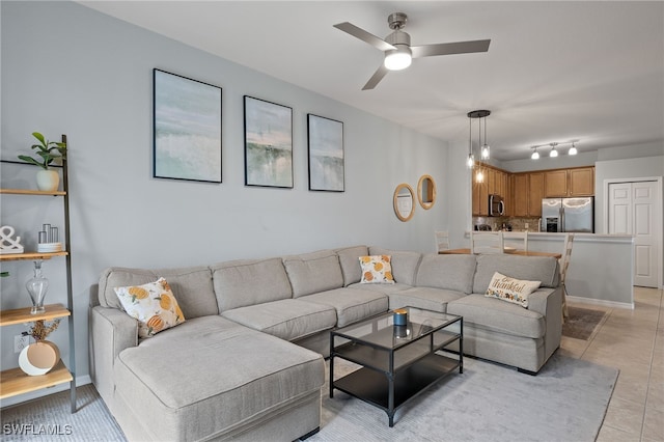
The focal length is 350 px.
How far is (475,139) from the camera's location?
627 cm

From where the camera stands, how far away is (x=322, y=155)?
4246 mm

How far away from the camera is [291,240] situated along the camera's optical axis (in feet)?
12.9

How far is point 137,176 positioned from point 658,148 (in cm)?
821

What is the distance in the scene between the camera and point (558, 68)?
3.42 meters

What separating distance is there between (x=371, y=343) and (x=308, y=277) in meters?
1.42

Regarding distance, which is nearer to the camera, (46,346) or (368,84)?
(46,346)

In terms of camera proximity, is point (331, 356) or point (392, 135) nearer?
point (331, 356)

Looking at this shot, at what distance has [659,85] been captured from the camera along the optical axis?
12.5 ft

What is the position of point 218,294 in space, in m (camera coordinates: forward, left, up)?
(2.91, 0.94, -0.60)

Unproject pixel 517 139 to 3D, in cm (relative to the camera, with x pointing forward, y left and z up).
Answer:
(620, -324, 143)

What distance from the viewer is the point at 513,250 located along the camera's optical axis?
15.3 ft

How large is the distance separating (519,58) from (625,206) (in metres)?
5.17

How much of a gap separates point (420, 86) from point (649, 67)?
2124mm

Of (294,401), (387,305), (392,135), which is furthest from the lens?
(392,135)

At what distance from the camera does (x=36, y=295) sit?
84.4 inches

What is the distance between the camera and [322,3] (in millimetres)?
2438

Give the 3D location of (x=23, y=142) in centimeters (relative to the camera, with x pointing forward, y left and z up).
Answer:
(231, 202, 51)

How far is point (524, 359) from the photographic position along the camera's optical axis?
9.14 ft

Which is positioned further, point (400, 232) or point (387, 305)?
point (400, 232)

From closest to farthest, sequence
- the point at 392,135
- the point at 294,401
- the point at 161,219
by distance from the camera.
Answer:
the point at 294,401 → the point at 161,219 → the point at 392,135

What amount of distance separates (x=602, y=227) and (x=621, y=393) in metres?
5.44

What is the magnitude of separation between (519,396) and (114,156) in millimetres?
3396
